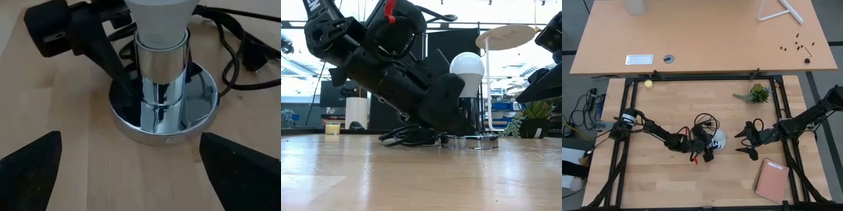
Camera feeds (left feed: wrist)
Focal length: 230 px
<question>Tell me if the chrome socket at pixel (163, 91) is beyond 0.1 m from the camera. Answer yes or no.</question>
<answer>Yes</answer>
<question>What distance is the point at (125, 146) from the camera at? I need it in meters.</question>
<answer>0.197 m</answer>
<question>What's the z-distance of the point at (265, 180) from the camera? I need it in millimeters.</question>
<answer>74 mm</answer>
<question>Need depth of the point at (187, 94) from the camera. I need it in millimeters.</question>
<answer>212 mm</answer>
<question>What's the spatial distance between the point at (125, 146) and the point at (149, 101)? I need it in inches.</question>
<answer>1.7 in</answer>
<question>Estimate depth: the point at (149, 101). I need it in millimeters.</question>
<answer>201 mm</answer>
